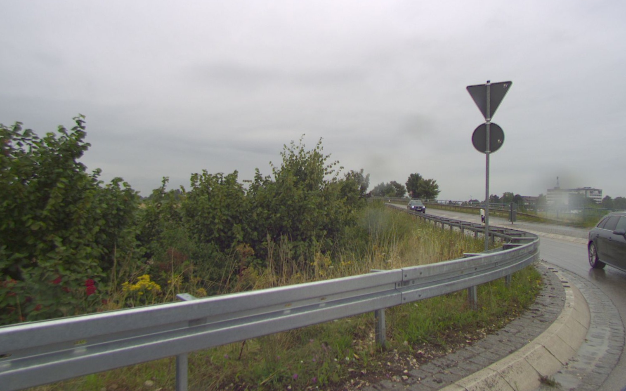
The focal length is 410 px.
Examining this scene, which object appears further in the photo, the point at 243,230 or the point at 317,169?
the point at 317,169

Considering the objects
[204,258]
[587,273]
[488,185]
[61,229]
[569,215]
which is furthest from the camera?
[569,215]

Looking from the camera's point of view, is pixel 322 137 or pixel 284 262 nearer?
pixel 284 262

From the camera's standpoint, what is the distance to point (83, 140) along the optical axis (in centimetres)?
584

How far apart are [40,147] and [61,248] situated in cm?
136

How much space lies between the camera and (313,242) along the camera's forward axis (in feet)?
27.9

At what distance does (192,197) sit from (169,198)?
2.29 m

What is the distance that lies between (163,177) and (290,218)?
3302mm

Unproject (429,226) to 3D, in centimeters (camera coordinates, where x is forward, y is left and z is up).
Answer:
(2049, -575, -148)

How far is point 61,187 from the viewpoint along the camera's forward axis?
563 centimetres

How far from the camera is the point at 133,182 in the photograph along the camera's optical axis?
6.84 m

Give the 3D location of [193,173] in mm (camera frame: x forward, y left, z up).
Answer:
(8773, 2605, 453)

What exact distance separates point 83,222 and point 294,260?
4.06m

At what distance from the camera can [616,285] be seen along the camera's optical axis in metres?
8.08

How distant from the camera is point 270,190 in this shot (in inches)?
396

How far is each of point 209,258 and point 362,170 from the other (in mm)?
43111

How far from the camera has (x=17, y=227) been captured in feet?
17.7

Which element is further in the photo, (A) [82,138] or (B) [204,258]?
(B) [204,258]

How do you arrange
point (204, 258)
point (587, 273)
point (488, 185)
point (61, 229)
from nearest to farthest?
1. point (61, 229)
2. point (204, 258)
3. point (488, 185)
4. point (587, 273)

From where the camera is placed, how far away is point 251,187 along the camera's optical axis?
9.81m

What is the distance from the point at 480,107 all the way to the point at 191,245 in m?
6.15

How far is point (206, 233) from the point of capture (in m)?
8.16

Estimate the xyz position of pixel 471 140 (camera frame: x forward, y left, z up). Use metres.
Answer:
(8.36, -3.17, 1.06)
